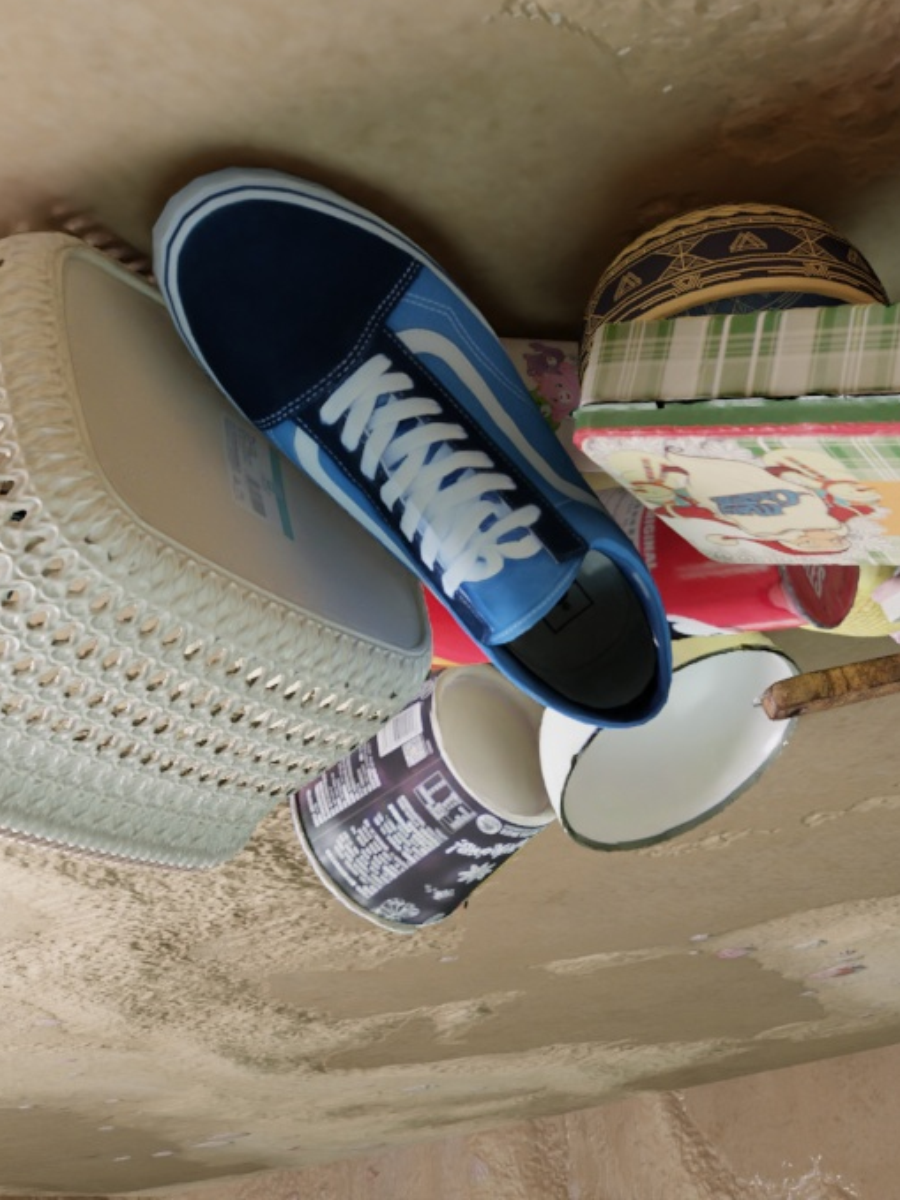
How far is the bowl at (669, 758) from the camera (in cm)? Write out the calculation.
Edges: (540, 765), (799, 670)
True size across the view ~ 15.2 cm
Size in pixels = sqrt((799 - 540)**2 + (765 - 670)**2) = 276 px
Focal length ~ 1620 px
Distance = focal length * true size / size in pixels = 1620 * 15.2 / 276 = 89.2 cm
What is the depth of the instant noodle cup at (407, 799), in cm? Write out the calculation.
Edges: (328, 891), (543, 712)
True size across the view ~ 15.9 cm
Size in pixels = sqrt((543 - 328)**2 + (891 - 712)**2) = 280 px
Distance = focal length * true size / size in pixels = 1620 * 15.9 / 280 = 92.0 cm
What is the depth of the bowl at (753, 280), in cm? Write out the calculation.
Edges: (581, 349), (881, 280)
True size across the view ~ 11.0 cm
Size in pixels = sqrt((881 - 581)**2 + (349 - 280)**2) = 308 px
Distance = focal length * true size / size in pixels = 1620 * 11.0 / 308 = 57.9 cm
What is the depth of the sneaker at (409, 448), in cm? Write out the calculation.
Edges: (165, 204), (667, 698)
True size across the view ~ 23.7 cm
Size in pixels = sqrt((667 - 165)**2 + (698 - 204)**2) = 704 px
Distance = focal length * true size / size in pixels = 1620 * 23.7 / 704 = 54.5 cm
